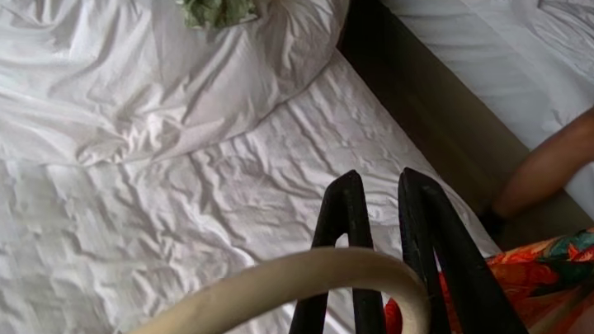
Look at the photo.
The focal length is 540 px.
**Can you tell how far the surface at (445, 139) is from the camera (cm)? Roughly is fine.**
205 centimeters, roughly.

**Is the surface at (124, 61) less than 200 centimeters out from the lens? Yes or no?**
Yes.

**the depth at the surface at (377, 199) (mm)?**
I'd say 1038 millimeters.

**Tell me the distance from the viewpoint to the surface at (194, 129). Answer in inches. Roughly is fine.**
That's 42 inches.

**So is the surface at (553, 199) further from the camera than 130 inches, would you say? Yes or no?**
No.

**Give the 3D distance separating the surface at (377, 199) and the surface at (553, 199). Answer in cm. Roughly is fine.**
Looks like 82 centimeters.

